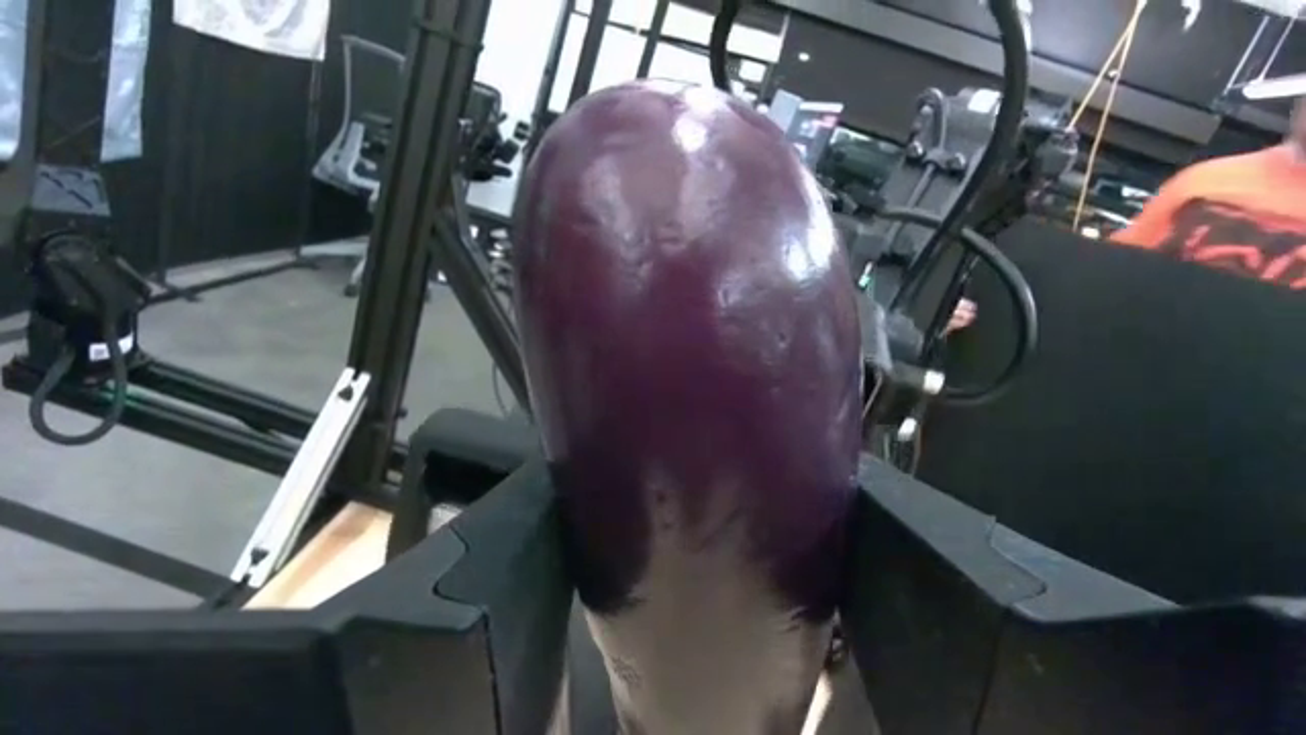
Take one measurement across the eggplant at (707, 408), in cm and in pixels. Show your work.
True span: about 3.7 cm
Endpoints: (542, 429), (858, 390)
Span in the image = sqrt((858 - 542)^2 + (429 - 390)^2) = 318 px
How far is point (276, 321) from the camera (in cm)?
272.5
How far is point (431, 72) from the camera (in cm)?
41.1
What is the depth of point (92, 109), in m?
0.474
